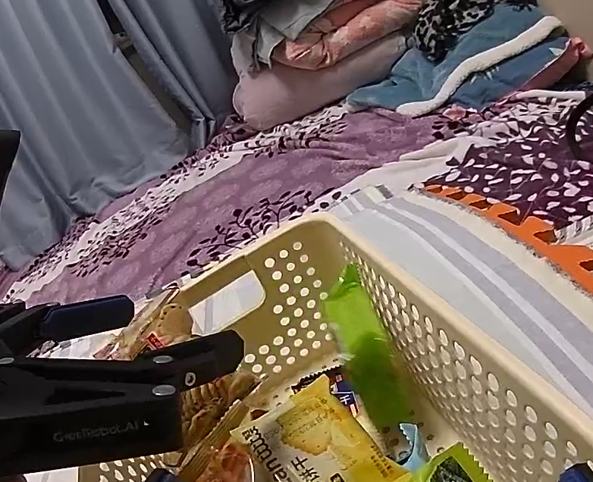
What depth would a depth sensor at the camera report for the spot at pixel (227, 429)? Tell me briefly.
22.1cm.
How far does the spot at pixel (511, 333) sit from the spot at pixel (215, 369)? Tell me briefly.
Approximately 20.5cm.
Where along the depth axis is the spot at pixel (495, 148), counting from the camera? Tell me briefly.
That's 75.9cm.
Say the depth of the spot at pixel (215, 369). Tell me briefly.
About 18.0cm from the camera.
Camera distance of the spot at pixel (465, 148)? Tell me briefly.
It's about 78.6cm away.
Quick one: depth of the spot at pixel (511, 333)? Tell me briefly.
It's roughly 28.4cm from the lens.
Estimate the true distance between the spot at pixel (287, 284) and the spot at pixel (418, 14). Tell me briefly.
That's roughly 116.8cm.
